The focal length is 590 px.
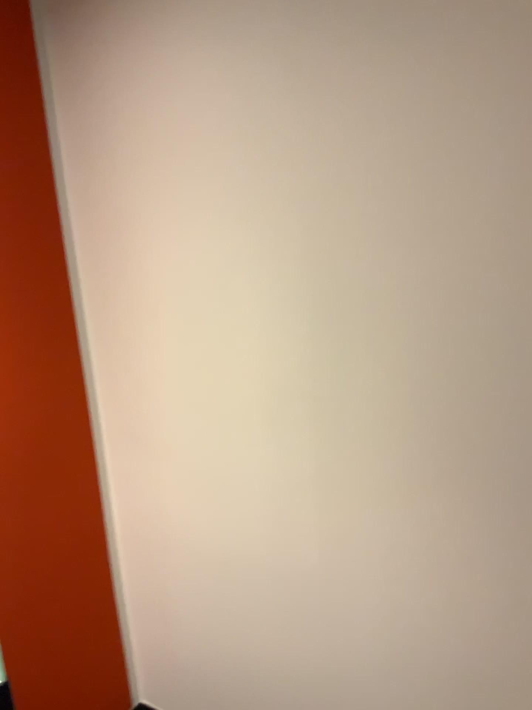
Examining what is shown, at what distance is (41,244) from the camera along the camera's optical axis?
144 centimetres

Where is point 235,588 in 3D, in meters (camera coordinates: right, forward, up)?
(-0.07, 1.44, -0.59)

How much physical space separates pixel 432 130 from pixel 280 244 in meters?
0.36

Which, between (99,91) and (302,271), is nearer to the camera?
(302,271)

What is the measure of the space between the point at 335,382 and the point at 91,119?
0.85 metres

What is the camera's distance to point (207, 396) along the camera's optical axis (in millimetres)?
1368

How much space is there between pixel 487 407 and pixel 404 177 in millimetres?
431

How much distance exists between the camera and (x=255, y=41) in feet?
3.74

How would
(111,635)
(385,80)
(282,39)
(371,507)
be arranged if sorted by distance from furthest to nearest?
1. (111,635)
2. (371,507)
3. (282,39)
4. (385,80)

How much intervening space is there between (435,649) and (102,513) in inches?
36.4

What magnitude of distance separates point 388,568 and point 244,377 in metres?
0.50

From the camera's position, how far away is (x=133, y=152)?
1350 millimetres

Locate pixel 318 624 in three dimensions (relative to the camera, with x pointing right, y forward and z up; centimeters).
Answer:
(12, 133, -62)

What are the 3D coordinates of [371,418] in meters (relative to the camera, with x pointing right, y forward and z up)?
(0.21, 1.16, -0.14)

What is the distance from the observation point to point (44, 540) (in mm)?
1466

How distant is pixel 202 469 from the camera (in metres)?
1.42

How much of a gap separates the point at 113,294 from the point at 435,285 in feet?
2.64

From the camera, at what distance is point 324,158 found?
1109 mm

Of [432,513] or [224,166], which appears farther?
[224,166]

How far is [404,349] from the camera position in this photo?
1.10 m

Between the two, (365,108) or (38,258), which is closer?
(365,108)

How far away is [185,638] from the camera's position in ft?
5.16

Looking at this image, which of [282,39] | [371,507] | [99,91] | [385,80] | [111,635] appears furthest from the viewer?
[111,635]
